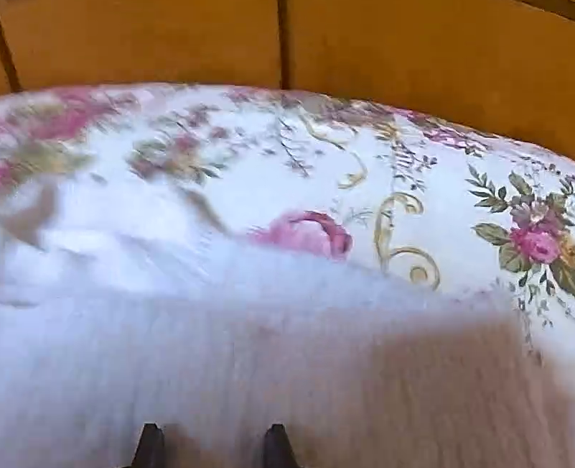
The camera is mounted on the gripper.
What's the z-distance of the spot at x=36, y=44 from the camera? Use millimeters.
About 511 millimetres.

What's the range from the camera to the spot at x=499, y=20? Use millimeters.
About 392 millimetres.

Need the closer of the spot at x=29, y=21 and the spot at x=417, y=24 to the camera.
The spot at x=417, y=24.

